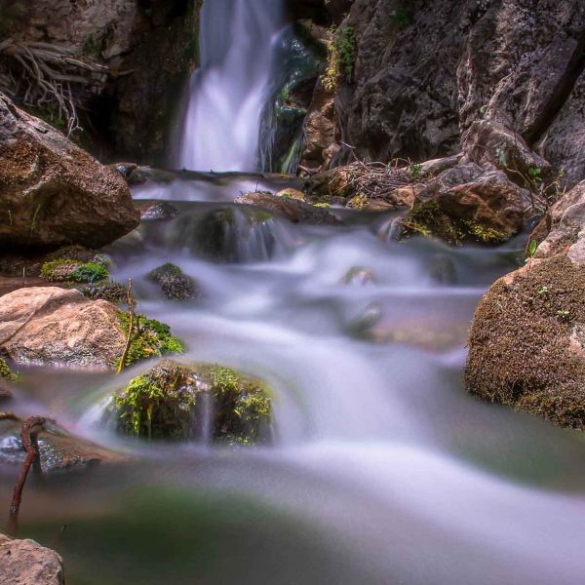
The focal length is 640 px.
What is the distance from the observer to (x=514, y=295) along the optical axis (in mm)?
3557

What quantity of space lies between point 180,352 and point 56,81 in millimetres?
10526

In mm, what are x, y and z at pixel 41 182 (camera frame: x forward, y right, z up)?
(5172, -2016, 881)

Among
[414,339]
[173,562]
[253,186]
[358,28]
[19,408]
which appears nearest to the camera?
[173,562]

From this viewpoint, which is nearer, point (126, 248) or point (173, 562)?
point (173, 562)

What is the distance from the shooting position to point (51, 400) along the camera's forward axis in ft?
10.8

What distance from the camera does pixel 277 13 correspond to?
50.1 feet

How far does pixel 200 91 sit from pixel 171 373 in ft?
39.7

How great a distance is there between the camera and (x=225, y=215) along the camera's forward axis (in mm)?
6461

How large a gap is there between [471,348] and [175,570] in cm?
213

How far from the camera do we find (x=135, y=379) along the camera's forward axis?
3049mm

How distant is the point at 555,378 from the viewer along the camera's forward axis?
3.21 metres

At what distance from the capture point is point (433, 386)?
142 inches

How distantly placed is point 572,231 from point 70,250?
3.98 metres

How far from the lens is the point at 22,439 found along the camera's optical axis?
2.63m

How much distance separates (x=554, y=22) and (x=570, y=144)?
1755mm

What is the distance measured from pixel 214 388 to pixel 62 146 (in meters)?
3.31

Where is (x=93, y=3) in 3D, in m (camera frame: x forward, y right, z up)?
(12.31, -3.81, 5.53)

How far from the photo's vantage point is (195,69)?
14281 millimetres

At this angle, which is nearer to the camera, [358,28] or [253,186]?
[253,186]

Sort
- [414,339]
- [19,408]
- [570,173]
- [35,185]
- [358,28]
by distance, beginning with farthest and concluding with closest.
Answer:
1. [358,28]
2. [570,173]
3. [35,185]
4. [414,339]
5. [19,408]

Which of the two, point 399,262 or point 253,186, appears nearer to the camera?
point 399,262

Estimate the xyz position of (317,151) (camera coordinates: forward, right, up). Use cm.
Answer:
(1253, 48, 274)
